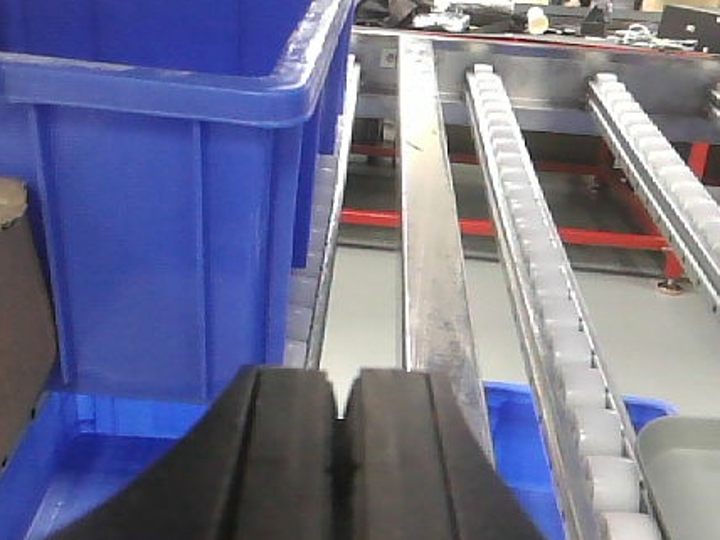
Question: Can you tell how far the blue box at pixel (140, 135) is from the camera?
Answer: Looks like 32.9cm.

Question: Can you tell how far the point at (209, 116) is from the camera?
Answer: Looks like 31.6cm.

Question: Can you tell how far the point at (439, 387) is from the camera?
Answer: Looks like 11.3cm.

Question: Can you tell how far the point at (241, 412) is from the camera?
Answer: Looks like 10.2cm.

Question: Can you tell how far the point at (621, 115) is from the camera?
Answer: Looks like 89.1cm.

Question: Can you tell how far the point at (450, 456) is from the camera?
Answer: Looks like 9.7cm.

